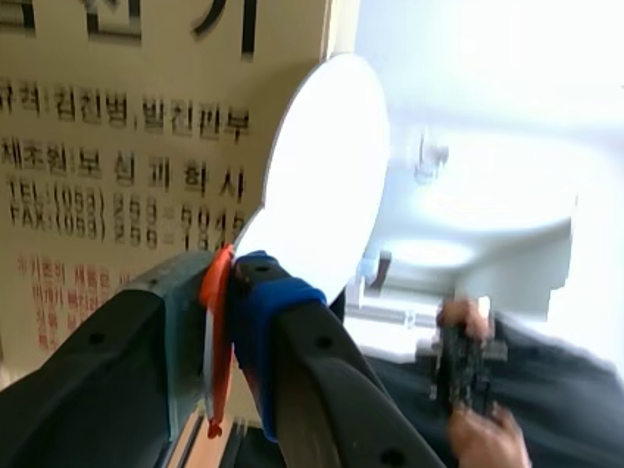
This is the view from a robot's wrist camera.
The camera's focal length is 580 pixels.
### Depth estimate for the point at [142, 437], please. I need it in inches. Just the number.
3.5

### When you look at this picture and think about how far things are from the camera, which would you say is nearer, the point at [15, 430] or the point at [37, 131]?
point at [15, 430]

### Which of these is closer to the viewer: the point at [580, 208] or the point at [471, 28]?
point at [471, 28]

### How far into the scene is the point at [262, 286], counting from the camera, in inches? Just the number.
3.8

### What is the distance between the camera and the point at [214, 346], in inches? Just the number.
4.1

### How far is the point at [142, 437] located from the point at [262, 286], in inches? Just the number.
1.2

